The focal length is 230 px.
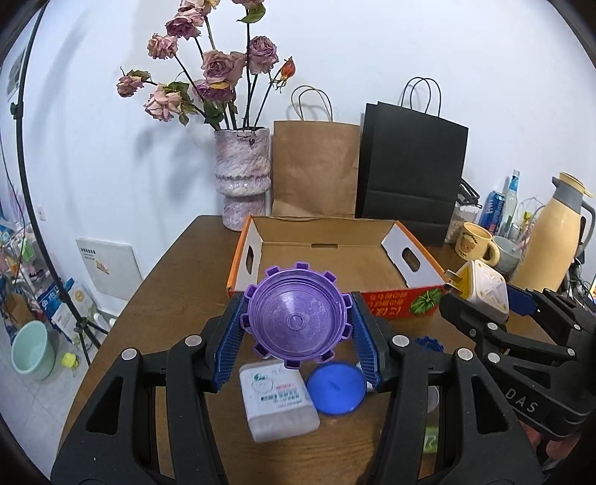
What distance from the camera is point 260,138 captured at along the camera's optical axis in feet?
1.452

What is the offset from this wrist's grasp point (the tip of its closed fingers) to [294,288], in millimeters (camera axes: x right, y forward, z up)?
(-1, -20, 9)

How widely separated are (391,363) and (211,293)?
13.17 inches

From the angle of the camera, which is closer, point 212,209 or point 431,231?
point 431,231

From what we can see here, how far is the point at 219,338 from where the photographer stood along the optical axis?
0.075m

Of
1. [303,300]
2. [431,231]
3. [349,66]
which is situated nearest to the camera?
[303,300]

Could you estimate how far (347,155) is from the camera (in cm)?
49.0

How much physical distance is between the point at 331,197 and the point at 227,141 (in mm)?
264

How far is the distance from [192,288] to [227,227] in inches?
8.58

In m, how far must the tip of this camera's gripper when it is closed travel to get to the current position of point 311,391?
0.146

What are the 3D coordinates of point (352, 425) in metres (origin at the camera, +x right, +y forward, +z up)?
(0.059, 0.176, -0.200)

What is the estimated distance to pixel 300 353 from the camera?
9.4cm

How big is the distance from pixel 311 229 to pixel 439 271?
265 mm

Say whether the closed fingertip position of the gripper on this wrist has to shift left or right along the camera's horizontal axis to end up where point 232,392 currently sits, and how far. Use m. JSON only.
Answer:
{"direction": "left", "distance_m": 0.072}

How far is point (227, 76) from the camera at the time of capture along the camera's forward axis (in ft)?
0.976

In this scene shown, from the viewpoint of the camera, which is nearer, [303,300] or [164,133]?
[303,300]

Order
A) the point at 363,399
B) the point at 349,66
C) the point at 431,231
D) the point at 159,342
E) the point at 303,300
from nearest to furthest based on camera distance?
the point at 303,300 < the point at 363,399 < the point at 159,342 < the point at 349,66 < the point at 431,231

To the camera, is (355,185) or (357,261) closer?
(357,261)

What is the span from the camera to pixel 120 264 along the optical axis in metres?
0.740

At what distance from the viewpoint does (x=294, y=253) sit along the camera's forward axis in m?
0.464

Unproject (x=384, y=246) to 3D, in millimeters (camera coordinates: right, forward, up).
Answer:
(198, 492, -22)

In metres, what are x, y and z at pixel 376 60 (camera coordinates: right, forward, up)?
(0.197, 0.420, 0.434)

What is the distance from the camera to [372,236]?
0.492 meters

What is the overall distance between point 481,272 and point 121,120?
0.856 meters

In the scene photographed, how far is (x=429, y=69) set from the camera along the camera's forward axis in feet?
1.343

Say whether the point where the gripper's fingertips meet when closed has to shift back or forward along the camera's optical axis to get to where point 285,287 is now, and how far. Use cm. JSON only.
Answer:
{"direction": "back", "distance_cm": 2.1}

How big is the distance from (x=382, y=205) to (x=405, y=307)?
0.261 metres
